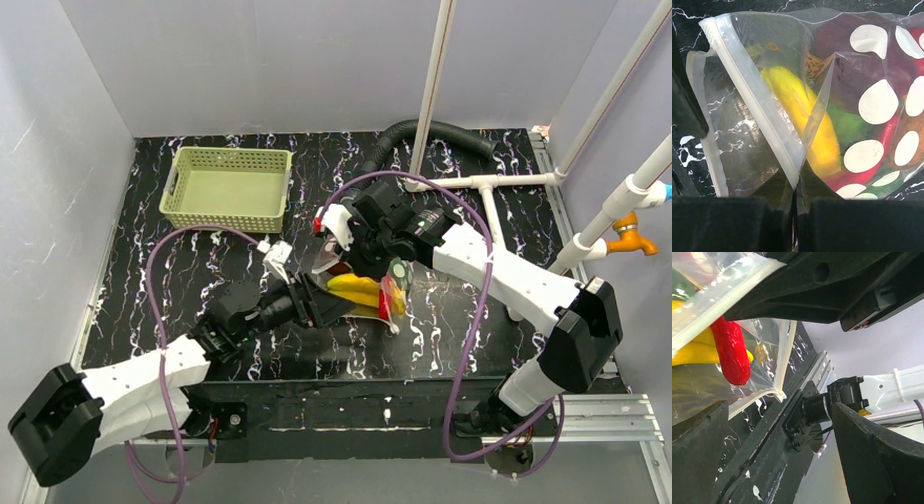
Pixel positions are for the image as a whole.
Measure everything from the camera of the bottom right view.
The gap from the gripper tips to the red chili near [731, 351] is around 11 centimeters.
